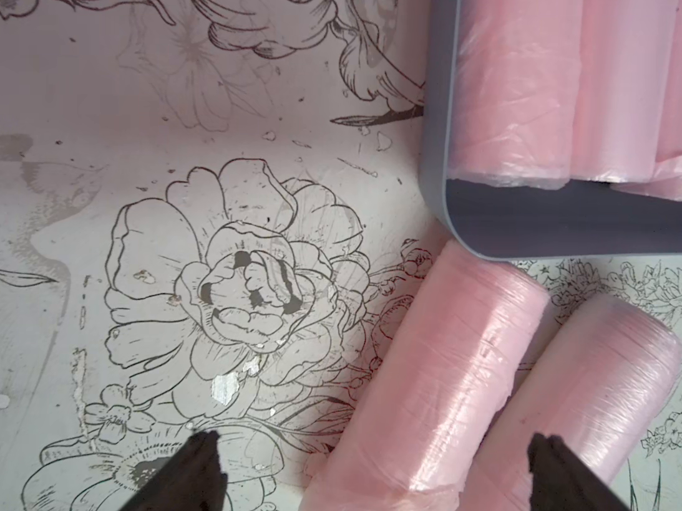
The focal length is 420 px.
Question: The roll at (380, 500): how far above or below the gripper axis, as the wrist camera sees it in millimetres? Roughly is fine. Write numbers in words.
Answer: down: sixty-nine millimetres

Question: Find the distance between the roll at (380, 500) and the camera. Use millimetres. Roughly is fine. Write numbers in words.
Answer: one hundred fifty-six millimetres

